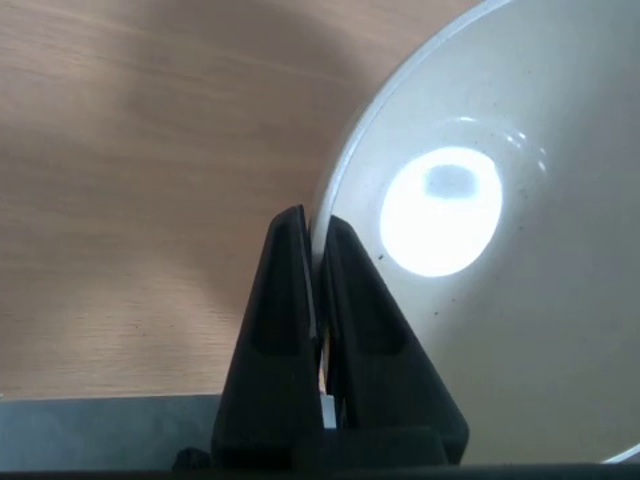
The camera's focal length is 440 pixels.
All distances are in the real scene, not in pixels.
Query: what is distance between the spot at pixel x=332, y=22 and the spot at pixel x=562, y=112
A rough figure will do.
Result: 10 centimeters
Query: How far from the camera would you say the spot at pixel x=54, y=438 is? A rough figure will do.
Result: 72 centimeters
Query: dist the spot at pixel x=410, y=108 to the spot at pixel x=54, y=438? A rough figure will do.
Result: 86 centimeters
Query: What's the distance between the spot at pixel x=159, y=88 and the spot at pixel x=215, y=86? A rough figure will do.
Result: 2 centimeters
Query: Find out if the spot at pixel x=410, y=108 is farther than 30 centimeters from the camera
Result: nope
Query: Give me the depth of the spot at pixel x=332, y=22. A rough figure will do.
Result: 19 centimeters
